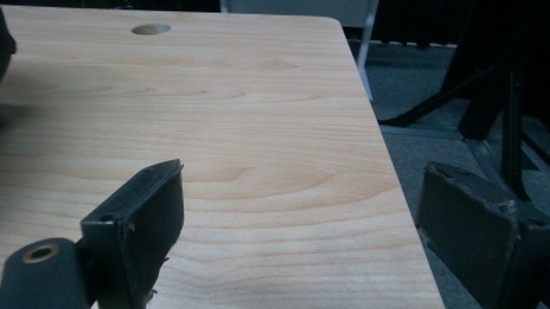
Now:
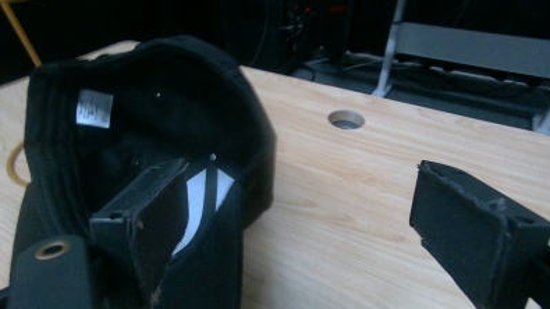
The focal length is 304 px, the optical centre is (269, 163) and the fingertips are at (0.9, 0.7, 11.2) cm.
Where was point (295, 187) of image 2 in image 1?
[89, 80]
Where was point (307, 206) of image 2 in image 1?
[101, 90]
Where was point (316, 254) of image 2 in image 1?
[109, 120]
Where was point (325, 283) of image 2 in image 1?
[119, 137]
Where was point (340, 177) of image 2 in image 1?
[142, 65]
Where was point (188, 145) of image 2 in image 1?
out of view
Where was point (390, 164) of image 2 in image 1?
[197, 49]
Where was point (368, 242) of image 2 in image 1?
[169, 101]
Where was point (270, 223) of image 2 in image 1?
[55, 110]
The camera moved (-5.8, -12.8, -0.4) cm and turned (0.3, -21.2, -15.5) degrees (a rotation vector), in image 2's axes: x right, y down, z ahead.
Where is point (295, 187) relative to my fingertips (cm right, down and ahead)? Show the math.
In image 1: (89, 80)
Lens distortion: small
Corrected for the turn = (89, 80) rotated by (-0.3, 21.2, 15.5) degrees = (241, 66)
Parallax in y = 66 - 187 = -121 px
Pixels from centre = 66 - 163 = -97 px
Depth = (focal length * move down - pixels from centre * move ahead) / parallax = (304 * (-12.8) - (-97) * (-0.4)) / (-121) = (-3891.2 - 38.8) / (-121) = -3930 / (-121) = 32.5 cm
Right of the camera = (x - centre x) * depth / focal length = (295 - 269) * 32.5 / 304 = 2.8 cm
Down from the camera = (y - centre y) * depth / focal length = (187 - 163) * 32.5 / 304 = 2.6 cm
Offset = (right, down, depth) - fingertips = (2.8, 2.6, 32.5) - (0.9, 0.7, 11.2) = (1.9, 1.9, 21.3) cm
Between the fingers? no
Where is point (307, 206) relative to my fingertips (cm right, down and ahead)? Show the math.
In image 1: (101, 90)
Lens distortion: small
Corrected for the turn = (101, 90) rotated by (-0.3, 21.2, 15.5) degrees = (248, 76)
Parallax in y = 76 - 206 = -130 px
Pixels from centre = 76 - 163 = -87 px
Depth = (focal length * move down - pixels from centre * move ahead) / parallax = (304 * (-12.8) - (-87) * (-0.4)) / (-130) = (-3891.2 - 34.8) / (-130) = -3926 / (-130) = 30.2 cm
Right of the camera = (x - centre x) * depth / focal length = (307 - 269) * 30.2 / 304 = 3.8 cm
Down from the camera = (y - centre y) * depth / focal length = (206 - 163) * 30.2 / 304 = 4.3 cm
Offset = (right, down, depth) - fingertips = (3.8, 4.3, 30.2) - (0.9, 0.7, 11.2) = (2.9, 3.6, 19.0) cm
Between the fingers? no
